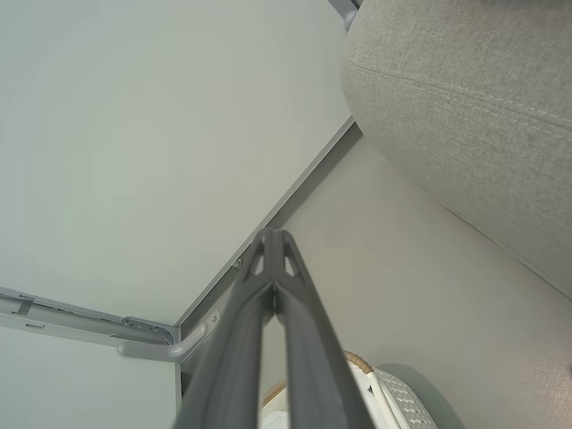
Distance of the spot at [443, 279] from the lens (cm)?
48.1 centimetres
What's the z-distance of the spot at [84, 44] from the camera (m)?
0.460 metres
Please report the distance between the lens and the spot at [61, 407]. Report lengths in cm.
54.7 centimetres
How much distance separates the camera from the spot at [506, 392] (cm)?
37.1 centimetres
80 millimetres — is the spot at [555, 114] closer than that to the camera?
nope
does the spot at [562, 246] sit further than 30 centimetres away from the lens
nope
